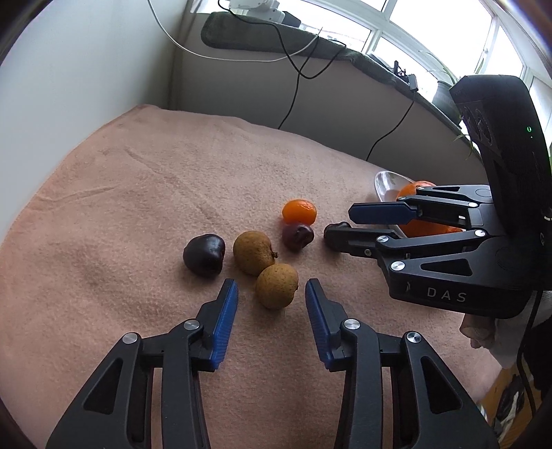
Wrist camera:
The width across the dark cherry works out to 2.5 cm.
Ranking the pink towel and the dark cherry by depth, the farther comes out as the pink towel.
